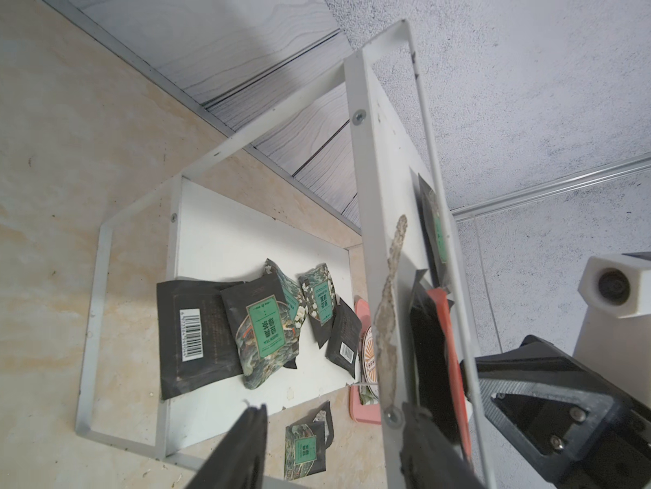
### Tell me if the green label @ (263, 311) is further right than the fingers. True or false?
false

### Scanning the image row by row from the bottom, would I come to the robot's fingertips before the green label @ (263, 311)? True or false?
true

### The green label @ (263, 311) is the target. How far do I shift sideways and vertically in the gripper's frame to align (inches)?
2.3 inches left, then 2.8 inches down

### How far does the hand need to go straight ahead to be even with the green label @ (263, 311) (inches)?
about 5.9 inches

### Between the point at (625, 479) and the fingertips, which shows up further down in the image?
the point at (625, 479)

